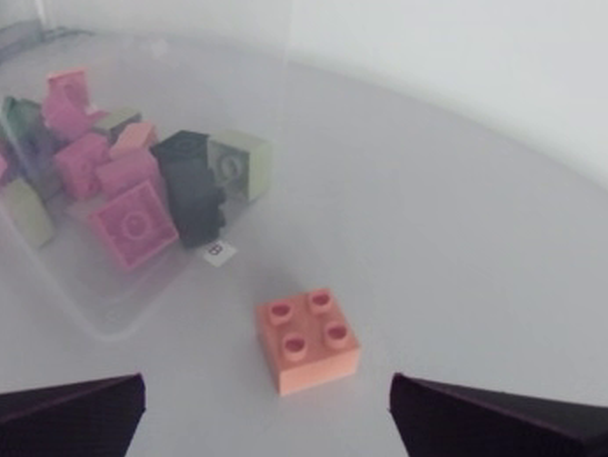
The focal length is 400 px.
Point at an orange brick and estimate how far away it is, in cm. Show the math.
Location: (310, 343)
Opposite edges: (295, 295), (322, 383)
Apparent size = √((322 − 295)² + (383 − 295)²) = 92 px
Real size ≈ 3.6 cm
Depth = focal length × real size / apparent size = 400 × 3.6 / 92 = 15.7 cm
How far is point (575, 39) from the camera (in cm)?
20.7
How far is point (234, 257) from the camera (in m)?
0.20
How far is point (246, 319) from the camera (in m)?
0.17
